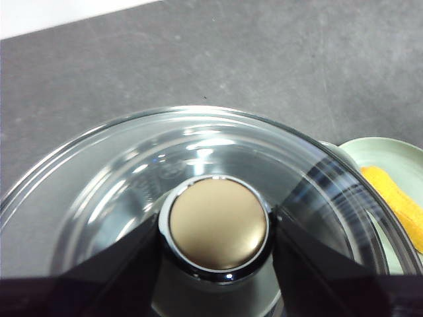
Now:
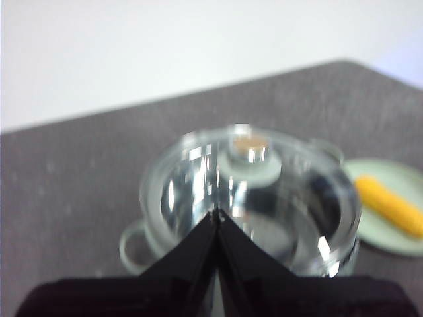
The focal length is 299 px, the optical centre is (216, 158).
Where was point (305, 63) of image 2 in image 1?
out of view
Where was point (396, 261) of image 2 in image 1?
hidden
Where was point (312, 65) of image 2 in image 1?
out of view
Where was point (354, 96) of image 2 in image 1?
[362, 18]
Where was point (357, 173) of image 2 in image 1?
[360, 149]
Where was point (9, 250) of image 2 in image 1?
out of view
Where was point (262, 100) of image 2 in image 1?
[242, 20]
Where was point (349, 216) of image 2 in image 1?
hidden
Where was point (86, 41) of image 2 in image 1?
out of view
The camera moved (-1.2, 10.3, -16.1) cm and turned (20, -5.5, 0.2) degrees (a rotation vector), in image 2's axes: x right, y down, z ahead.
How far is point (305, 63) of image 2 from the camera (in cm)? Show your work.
Same point in image 1: out of view, so can't triangulate
Depth ≈ 99.5 cm
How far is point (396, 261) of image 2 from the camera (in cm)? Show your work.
Same point in image 1: hidden, so can't triangulate
Depth ≈ 41.8 cm
